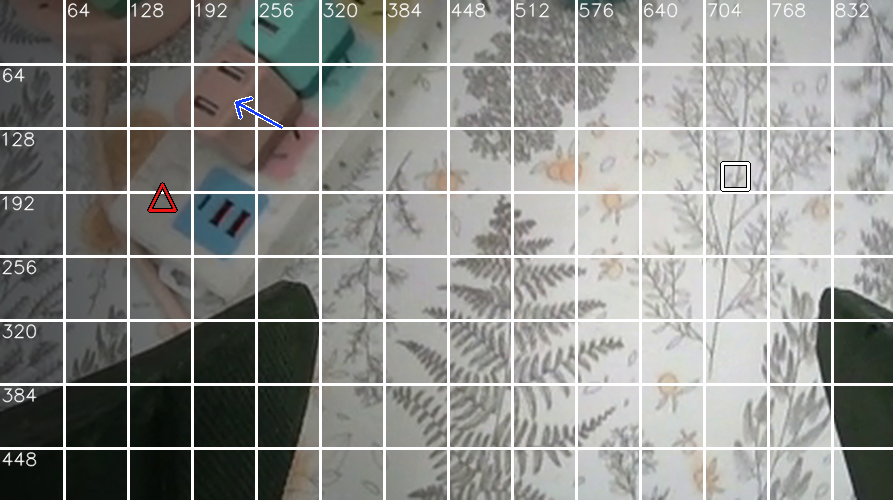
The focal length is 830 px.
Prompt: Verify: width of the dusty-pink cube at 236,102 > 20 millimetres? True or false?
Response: True.

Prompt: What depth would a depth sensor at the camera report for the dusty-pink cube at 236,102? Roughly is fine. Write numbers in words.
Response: Three hundred forty-one millimetres.

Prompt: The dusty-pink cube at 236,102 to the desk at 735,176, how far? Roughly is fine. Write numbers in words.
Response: Two hundred twenty-five millimetres.

